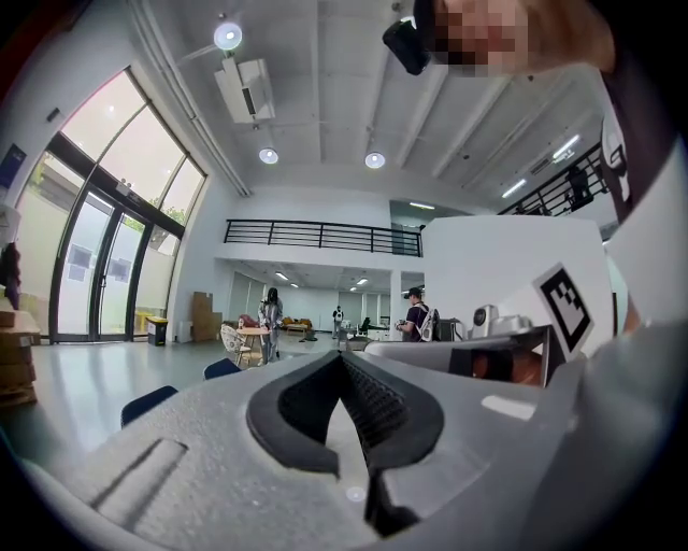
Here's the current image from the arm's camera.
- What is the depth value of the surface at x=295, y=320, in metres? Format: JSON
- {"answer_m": 7.98}
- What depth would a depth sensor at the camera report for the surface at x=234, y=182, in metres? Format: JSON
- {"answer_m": 4.32}
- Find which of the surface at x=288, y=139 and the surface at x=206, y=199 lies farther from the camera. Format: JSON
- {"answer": "surface at x=288, y=139"}
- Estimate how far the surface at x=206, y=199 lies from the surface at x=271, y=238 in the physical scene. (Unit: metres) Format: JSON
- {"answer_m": 2.21}
